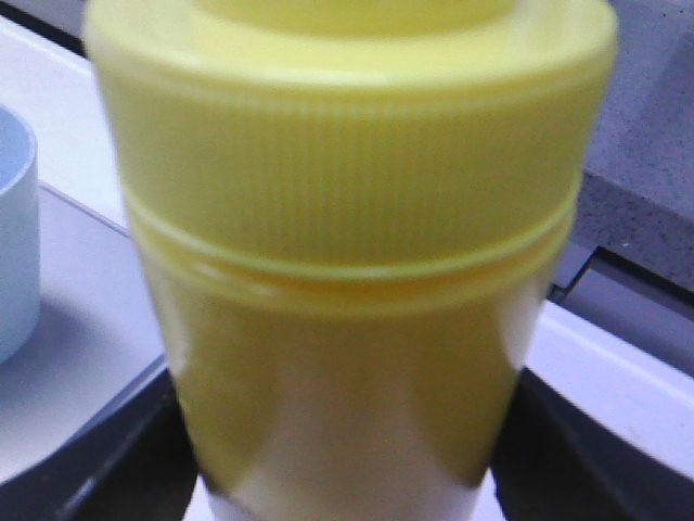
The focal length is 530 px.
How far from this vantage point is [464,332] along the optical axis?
0.063m

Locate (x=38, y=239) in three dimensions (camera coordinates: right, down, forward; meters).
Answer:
(-0.104, -0.003, 0.185)

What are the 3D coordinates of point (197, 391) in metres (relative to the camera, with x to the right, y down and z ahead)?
(-0.020, 0.019, 0.072)

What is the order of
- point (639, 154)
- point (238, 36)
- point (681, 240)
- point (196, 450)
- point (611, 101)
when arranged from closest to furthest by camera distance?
point (238, 36)
point (196, 450)
point (681, 240)
point (639, 154)
point (611, 101)

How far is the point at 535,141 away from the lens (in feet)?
0.192

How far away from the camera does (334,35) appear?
6.3cm

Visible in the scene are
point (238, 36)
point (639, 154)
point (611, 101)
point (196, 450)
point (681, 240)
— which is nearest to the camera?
point (238, 36)

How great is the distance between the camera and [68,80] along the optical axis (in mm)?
420

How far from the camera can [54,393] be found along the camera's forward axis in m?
0.198

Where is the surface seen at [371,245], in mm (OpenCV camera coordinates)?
(3, 0, 52)

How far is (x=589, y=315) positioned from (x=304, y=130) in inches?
14.10

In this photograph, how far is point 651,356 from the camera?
34.2cm

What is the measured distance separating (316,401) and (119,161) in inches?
1.44

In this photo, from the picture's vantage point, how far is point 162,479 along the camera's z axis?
0.270 ft

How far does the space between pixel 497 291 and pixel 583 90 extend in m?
0.027

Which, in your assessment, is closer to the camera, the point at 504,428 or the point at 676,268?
the point at 504,428

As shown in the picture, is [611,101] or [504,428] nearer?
[504,428]

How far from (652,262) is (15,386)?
0.315 metres

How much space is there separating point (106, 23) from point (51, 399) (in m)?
0.176

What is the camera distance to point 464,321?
6.2 centimetres

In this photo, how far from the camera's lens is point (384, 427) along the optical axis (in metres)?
0.066

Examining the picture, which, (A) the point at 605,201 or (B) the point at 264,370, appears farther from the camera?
(A) the point at 605,201

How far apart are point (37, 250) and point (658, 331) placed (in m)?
0.347
